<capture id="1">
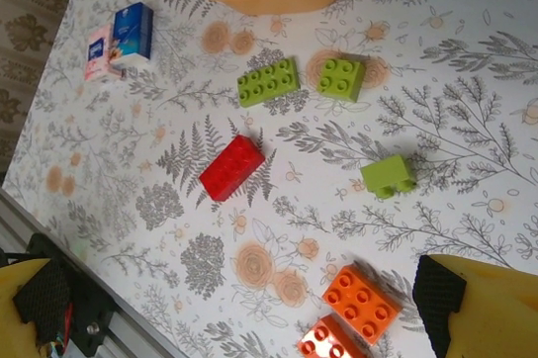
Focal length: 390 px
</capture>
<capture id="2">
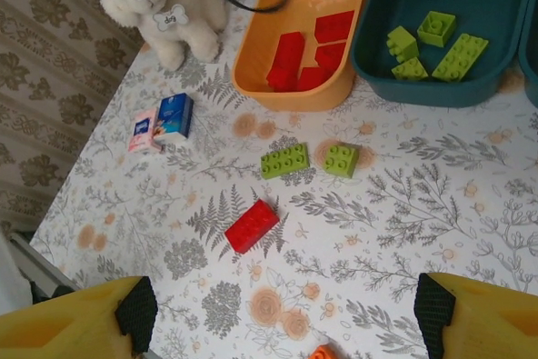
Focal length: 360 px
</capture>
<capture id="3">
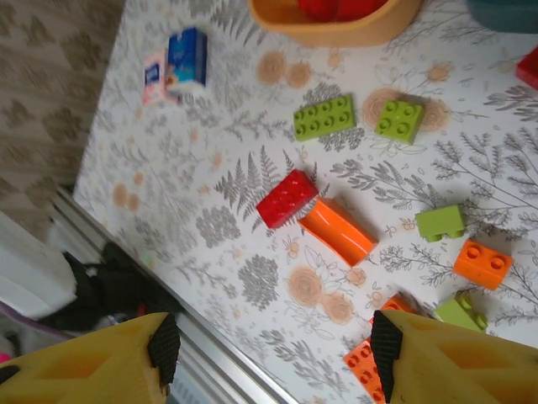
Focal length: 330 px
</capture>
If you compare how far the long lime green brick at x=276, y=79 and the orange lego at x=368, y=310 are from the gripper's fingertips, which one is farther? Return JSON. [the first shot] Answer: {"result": "long lime green brick"}
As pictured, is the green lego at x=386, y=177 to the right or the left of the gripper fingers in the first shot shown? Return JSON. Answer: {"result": "right"}
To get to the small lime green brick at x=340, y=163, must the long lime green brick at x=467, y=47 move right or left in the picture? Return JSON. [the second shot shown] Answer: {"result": "left"}
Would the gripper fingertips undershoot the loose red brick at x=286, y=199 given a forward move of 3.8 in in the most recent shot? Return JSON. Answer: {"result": true}
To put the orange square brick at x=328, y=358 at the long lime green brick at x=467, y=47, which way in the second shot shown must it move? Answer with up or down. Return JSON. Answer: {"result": "up"}
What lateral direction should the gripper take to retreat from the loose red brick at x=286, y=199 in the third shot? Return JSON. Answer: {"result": "left"}
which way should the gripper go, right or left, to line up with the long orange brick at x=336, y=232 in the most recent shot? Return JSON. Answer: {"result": "right"}
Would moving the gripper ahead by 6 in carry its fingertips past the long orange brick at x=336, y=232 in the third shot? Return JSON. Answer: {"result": false}
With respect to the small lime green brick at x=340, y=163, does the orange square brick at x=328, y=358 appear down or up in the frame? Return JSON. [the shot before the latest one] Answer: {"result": "down"}
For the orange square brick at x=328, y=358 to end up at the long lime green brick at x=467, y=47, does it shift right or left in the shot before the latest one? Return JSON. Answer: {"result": "right"}
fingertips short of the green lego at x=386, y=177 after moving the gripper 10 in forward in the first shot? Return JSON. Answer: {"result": false}
